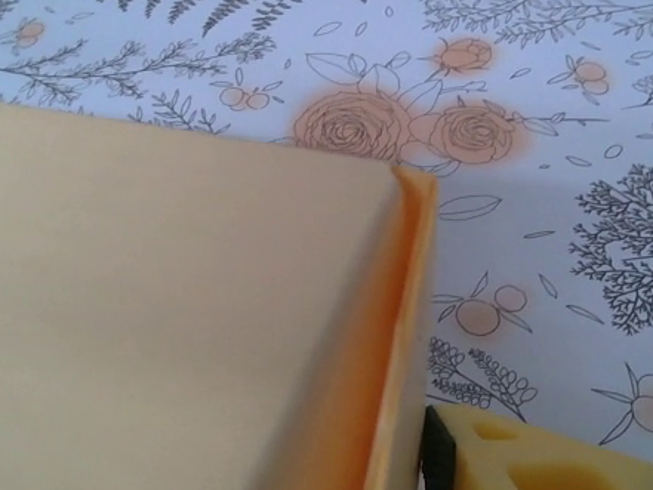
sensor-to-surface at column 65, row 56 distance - 234 mm.
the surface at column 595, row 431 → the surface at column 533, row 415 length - 15 mm.
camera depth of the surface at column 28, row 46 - 240 mm.
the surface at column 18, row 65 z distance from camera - 233 mm.
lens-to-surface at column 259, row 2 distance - 242 mm.
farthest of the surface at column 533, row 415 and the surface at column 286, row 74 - The surface at column 286, row 74.
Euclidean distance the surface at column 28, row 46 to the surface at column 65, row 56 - 21 mm.
